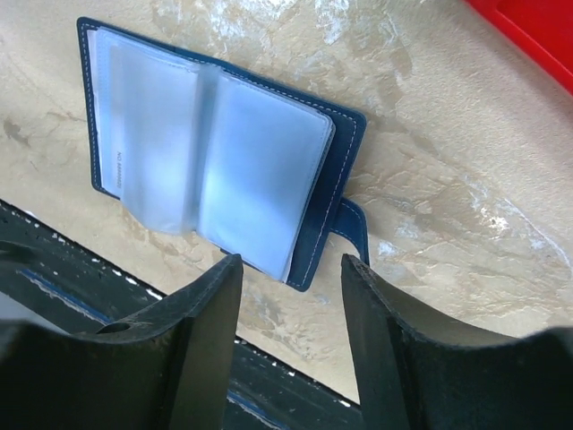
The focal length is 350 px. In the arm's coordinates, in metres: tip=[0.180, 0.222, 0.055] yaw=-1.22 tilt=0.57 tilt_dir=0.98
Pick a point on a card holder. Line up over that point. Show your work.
Card holder: at (208, 148)
Where the gripper would land: (315, 228)
Offset right in the picture: about -0.056 m
Offset up in the picture: about 0.038 m
Picture right, in the arm's axes = (cos(yaw), sin(yaw)) = (cos(-1.22), sin(-1.22)) = (0.344, -0.939)
Picture up, in the arm's axes = (-sin(yaw), cos(yaw)) = (0.939, 0.344)
Move = offset right * picture right + offset up * picture up = -0.056 * (0.344, -0.939) + 0.038 * (0.939, 0.344) = (0.016, 0.066) m
Target = tip + move = (0.180, 0.222) + (0.016, 0.066) = (0.196, 0.288) m
Distance to move = sqrt(0.016^2 + 0.066^2) = 0.068 m
Lined up to begin with (within 0.02 m)? 0.068 >= 0.02, so no
